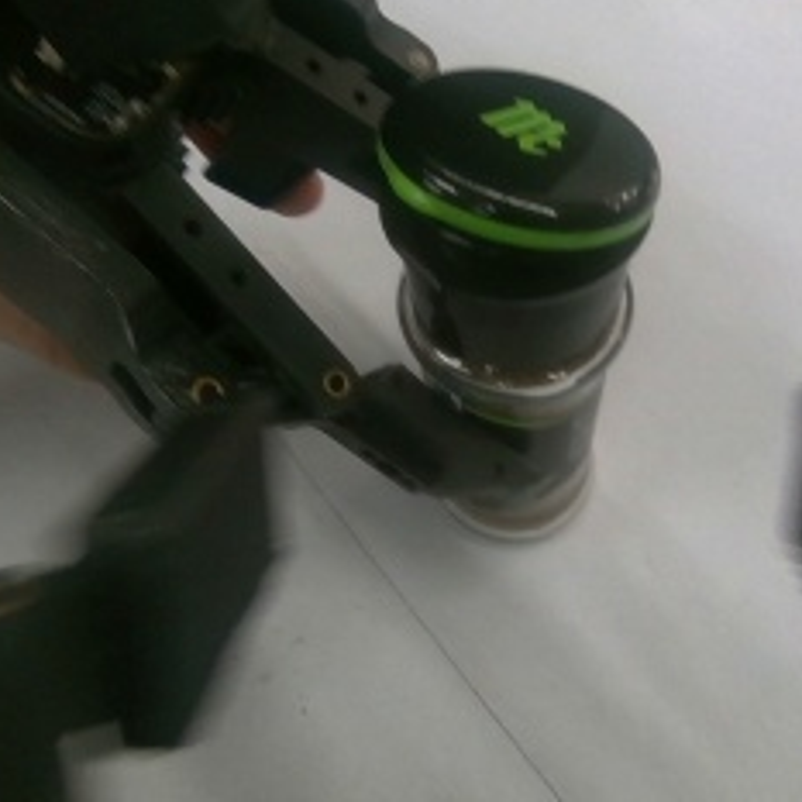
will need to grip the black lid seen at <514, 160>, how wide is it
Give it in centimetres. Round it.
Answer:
4cm
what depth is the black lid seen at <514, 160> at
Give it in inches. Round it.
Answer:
4in
